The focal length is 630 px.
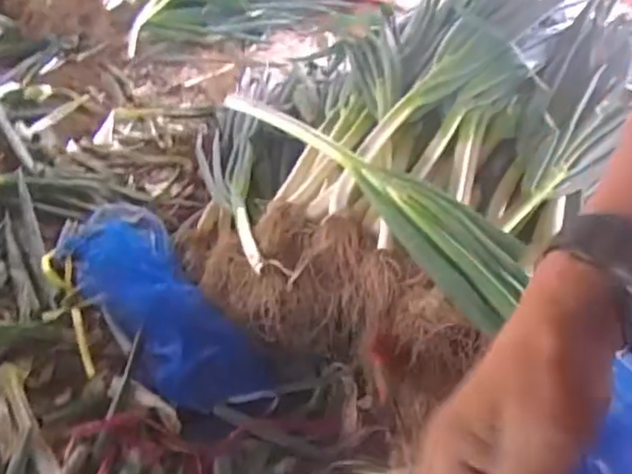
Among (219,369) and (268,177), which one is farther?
(268,177)

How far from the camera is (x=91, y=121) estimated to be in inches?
59.32

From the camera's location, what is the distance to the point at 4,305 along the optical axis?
106.9 cm

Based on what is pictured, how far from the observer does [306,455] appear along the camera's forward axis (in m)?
0.910

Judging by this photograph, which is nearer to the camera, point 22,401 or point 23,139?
point 22,401

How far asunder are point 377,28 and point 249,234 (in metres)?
0.506

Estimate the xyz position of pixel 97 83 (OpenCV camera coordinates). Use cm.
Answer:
(-57.9, -40.7, 166.1)

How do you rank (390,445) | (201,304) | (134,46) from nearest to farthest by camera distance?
(390,445) → (201,304) → (134,46)

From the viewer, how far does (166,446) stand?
0.895 meters

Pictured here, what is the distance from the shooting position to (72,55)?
170.2 centimetres

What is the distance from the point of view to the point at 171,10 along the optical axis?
1.800 meters

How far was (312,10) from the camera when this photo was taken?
6.587 feet

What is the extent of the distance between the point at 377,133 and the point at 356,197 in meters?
0.110

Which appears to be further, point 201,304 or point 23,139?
point 23,139

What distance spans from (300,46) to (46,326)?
1149 mm

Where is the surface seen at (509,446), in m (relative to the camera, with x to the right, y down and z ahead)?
(0.071, 0.077, 0.229)

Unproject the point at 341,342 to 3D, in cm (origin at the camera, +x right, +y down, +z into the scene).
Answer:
(4.1, 16.6, 98.0)

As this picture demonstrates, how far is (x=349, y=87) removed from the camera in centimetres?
119.6

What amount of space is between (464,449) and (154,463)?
72.9cm

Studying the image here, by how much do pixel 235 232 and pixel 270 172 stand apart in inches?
14.46

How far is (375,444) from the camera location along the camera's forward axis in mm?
906

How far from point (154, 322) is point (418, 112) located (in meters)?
0.548

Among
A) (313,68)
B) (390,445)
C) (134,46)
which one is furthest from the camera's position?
(134,46)
